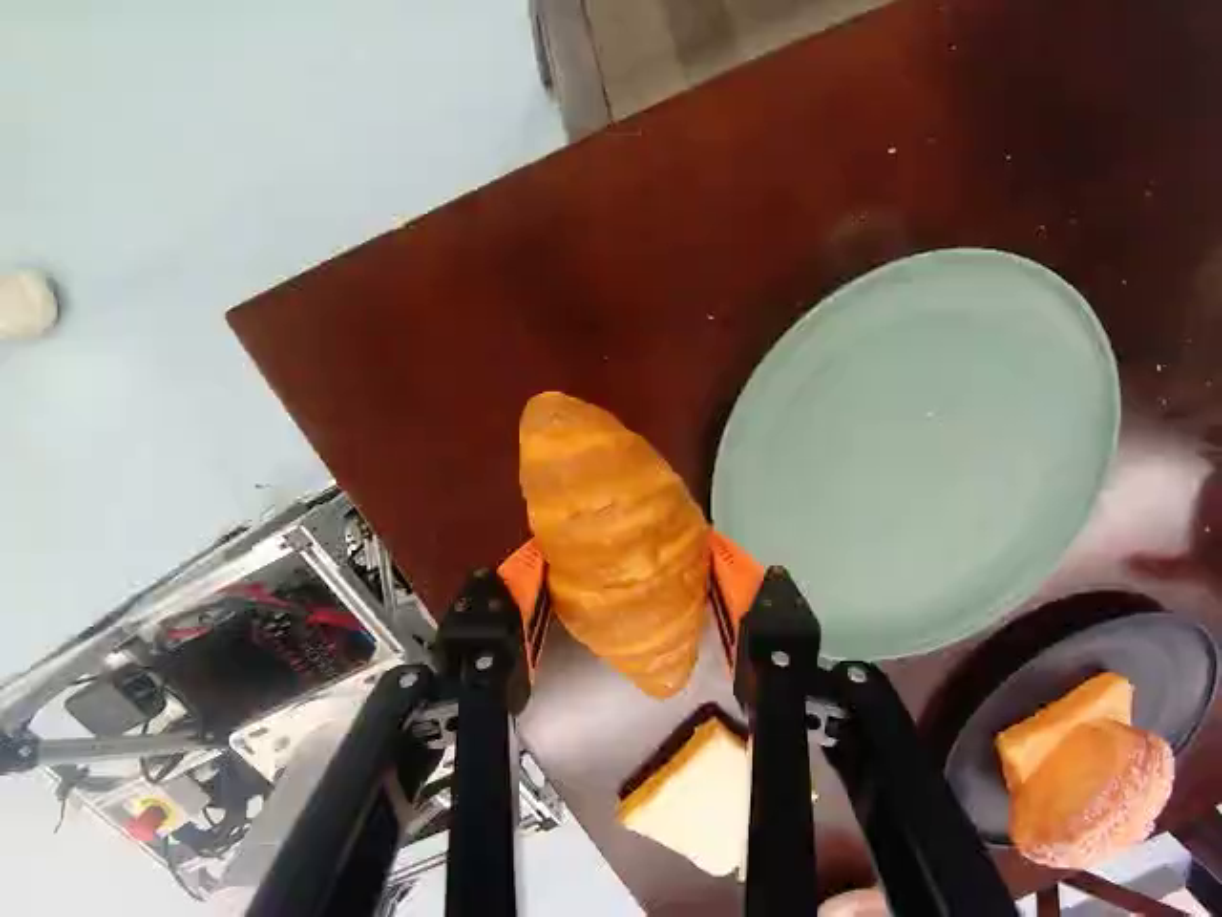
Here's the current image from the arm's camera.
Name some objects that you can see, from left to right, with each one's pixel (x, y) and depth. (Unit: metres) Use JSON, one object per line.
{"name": "bread slice", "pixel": [695, 803], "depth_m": 0.346}
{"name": "light green plate", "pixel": [928, 442], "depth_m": 0.280}
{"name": "bread slice", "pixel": [1022, 747], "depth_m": 0.358}
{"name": "bread slice", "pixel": [1104, 786], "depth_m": 0.320}

